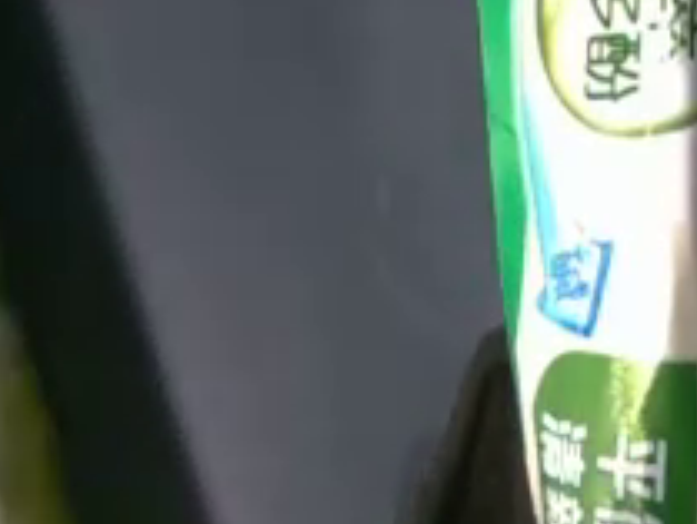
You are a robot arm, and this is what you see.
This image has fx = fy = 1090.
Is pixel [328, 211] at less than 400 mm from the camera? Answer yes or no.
Yes
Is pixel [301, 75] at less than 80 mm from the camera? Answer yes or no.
No
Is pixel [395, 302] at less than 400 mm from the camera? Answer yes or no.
Yes
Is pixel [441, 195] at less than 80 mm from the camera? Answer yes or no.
No
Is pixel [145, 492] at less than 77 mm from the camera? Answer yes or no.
No
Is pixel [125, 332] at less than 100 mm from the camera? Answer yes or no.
No
